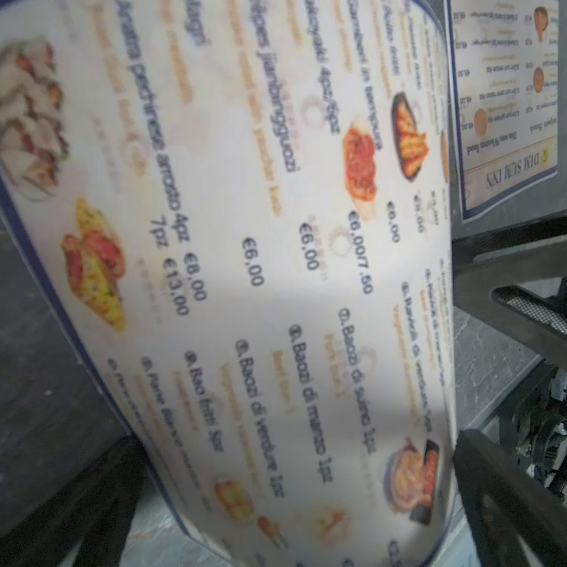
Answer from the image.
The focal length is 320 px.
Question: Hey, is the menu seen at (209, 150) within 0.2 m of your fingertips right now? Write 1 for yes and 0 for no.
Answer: 1

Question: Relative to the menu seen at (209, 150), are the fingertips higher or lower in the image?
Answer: lower

